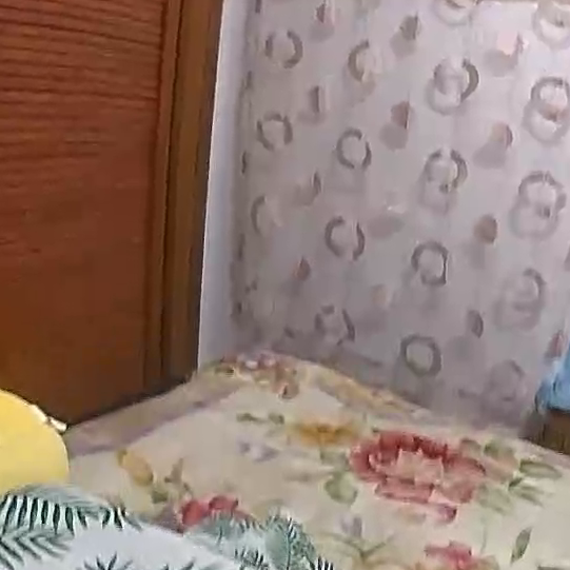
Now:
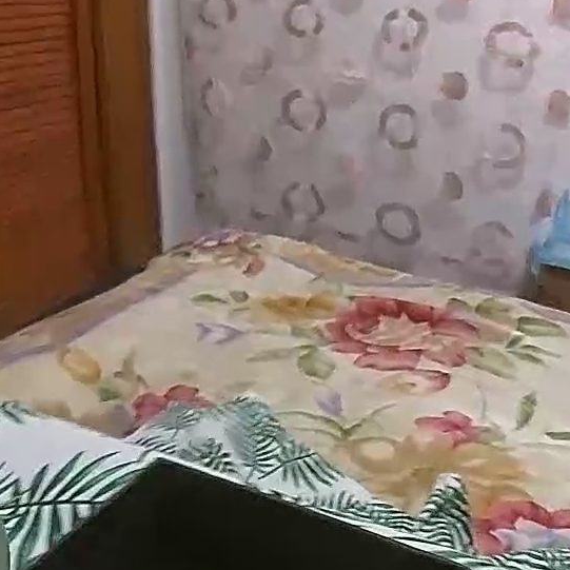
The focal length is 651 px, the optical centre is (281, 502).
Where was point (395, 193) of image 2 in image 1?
[421, 325]
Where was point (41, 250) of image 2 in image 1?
[102, 351]
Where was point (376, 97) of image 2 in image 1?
[413, 232]
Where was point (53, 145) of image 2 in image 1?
[124, 255]
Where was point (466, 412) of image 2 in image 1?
[468, 544]
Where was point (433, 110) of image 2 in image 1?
[464, 249]
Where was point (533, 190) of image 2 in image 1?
[548, 332]
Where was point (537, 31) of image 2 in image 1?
[566, 181]
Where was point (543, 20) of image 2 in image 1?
out of view
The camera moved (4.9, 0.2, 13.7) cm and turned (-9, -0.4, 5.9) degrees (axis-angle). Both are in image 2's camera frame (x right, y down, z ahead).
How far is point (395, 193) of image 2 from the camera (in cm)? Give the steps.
Match in image 1: (421, 325)
Lens distortion: too large to triangulate
Depth ≈ 187.1 cm
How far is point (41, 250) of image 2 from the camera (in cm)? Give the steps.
Match in image 1: (102, 351)
Lens distortion: too large to triangulate
Depth ≈ 113.5 cm
